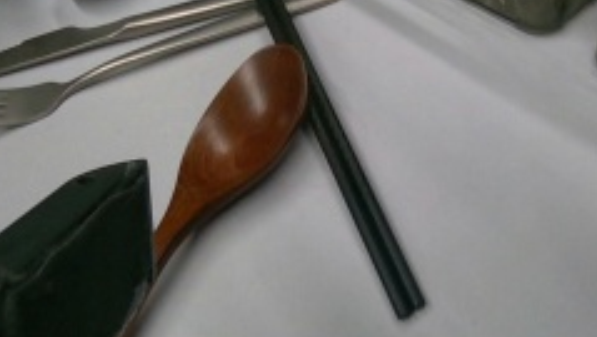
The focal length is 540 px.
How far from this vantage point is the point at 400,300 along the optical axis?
0.15 meters

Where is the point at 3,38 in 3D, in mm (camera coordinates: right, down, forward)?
(-150, -67, 285)

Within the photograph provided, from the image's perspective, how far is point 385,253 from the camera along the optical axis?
0.522ft

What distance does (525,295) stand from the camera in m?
0.14

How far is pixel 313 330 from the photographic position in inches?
6.10

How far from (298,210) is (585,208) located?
0.09 metres

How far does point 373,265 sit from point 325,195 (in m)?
0.03

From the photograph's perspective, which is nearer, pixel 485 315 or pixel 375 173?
pixel 485 315

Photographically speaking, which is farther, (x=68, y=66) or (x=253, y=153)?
(x=68, y=66)

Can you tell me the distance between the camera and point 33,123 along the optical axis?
0.781ft

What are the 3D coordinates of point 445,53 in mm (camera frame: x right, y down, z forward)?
(58, -45, 206)

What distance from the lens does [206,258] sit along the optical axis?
0.18 metres

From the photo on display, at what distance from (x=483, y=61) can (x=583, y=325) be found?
0.336 ft

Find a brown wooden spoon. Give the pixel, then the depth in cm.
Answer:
(238,136), 18.9 cm

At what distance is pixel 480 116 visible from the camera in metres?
0.18

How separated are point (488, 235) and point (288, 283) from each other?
61mm

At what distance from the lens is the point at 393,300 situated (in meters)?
0.15

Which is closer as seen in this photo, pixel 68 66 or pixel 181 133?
pixel 181 133
